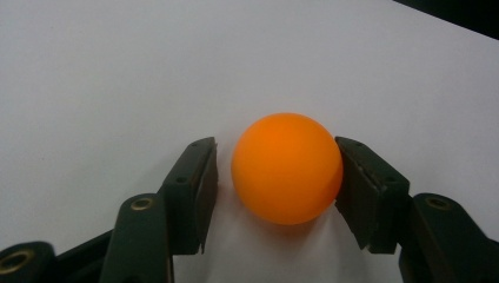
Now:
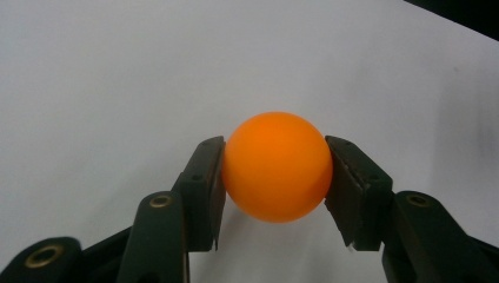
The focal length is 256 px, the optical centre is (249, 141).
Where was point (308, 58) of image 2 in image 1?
hidden
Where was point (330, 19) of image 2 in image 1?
[366, 70]
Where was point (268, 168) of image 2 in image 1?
moved
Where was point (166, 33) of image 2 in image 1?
[97, 115]
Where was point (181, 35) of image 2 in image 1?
[122, 118]
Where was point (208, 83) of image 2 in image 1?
hidden
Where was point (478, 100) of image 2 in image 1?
out of view
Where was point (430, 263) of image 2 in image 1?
on the gripper
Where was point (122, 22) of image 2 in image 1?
[29, 98]
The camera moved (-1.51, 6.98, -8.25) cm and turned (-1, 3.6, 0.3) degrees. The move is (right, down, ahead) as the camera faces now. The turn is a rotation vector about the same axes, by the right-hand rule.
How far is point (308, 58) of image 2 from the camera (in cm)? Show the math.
Match in image 1: hidden, so can't triangulate
Depth ≈ 20.8 cm
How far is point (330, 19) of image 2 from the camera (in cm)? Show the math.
Match in image 1: (366, 70)
Lens distortion: small
With the camera's turn undone = (366, 70) rotated by (1, -3.6, -0.3) degrees = (347, 67)
Shift in y = 67 - 19 = 48 px
Pixels from centre = 67 - 141 = -74 px
Depth = (focal length · move down - pixels from centre · move ahead) / shift = (256 · 6.98 - (-74) · (-8.25)) / 48 = (1786.88 - 610.5) / 48 = 1176.38 / 48 = 24.5 cm
